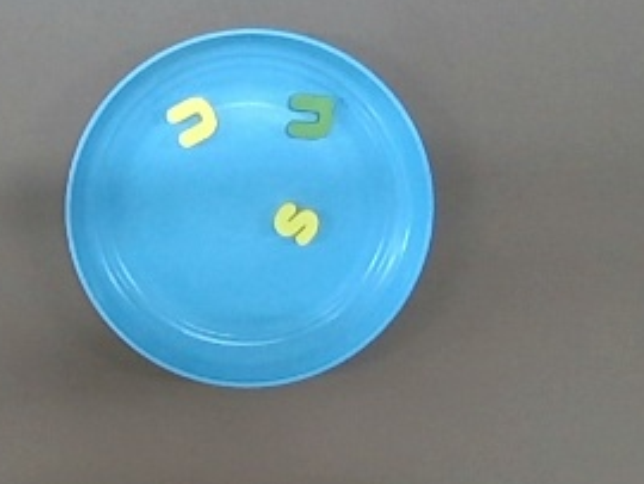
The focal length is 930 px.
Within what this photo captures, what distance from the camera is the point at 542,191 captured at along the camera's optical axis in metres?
0.542

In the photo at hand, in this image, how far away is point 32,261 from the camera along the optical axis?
510mm

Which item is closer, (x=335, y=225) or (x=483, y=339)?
(x=335, y=225)

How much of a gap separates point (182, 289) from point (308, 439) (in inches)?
4.87

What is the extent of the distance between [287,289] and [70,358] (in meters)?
0.134

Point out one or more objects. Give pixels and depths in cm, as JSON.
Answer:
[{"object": "blue plate", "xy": [196, 280], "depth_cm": 52.0}]

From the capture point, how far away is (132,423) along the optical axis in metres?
0.543

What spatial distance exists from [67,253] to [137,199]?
5.2 centimetres

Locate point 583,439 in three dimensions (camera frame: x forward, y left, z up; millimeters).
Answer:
(585, -157, -121)

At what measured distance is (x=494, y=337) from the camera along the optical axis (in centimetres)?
56.0

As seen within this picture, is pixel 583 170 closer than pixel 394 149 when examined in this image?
No

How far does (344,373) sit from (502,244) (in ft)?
0.385

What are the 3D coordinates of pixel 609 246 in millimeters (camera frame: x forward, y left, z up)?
(556, -163, -3)

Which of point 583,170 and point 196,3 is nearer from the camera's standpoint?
point 196,3

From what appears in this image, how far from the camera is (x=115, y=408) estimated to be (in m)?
0.540

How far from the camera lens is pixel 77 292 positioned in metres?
0.519

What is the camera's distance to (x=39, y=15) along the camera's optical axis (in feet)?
1.569

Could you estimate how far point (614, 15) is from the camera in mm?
522
